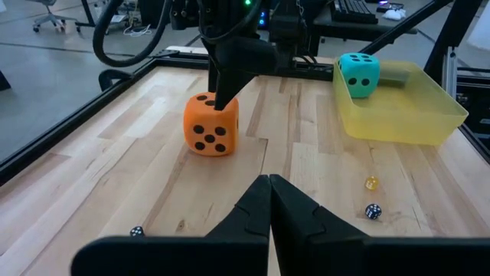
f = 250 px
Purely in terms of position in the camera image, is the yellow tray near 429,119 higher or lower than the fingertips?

Higher.

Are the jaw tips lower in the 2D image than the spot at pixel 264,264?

No.

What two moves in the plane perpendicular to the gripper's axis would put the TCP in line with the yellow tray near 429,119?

Right: 28.9 centimetres, down: 5.0 centimetres.

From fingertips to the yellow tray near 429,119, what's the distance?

~41.8 centimetres.

